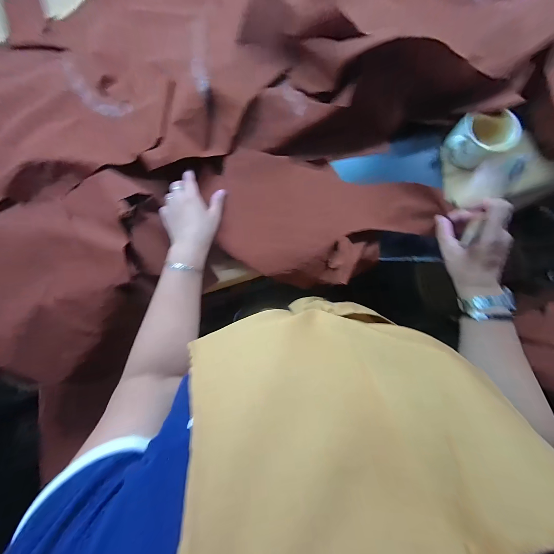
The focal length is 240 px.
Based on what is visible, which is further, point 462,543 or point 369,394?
point 369,394

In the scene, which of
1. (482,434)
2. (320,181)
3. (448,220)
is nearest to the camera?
(482,434)

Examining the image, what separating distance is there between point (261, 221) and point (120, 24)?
46.7 cm

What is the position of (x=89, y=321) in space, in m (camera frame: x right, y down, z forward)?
(-0.295, 0.069, 0.377)

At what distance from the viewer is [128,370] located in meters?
0.300

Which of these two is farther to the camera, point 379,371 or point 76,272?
point 76,272

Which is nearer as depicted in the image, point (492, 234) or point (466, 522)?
point (466, 522)

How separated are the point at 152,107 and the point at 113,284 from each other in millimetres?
303

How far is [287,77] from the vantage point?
1.326 ft

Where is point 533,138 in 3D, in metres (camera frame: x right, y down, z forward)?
(0.491, -0.266, 0.460)

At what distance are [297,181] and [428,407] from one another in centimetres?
37.9

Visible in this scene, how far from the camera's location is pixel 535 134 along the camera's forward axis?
17.90 inches

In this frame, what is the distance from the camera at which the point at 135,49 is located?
0.430 metres

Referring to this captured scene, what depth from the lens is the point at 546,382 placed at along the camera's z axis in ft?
1.557

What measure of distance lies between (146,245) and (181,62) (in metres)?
0.333

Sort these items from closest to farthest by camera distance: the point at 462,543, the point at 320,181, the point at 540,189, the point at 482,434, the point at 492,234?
the point at 462,543 → the point at 482,434 → the point at 492,234 → the point at 320,181 → the point at 540,189

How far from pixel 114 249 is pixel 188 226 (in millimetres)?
127

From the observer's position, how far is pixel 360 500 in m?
0.125

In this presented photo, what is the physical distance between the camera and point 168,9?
1.523 ft

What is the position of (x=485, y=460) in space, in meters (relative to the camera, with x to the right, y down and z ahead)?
(0.112, 0.098, 0.128)

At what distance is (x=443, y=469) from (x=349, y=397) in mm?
61

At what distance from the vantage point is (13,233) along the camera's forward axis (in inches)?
15.22

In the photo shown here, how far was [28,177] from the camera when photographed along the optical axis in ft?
1.291
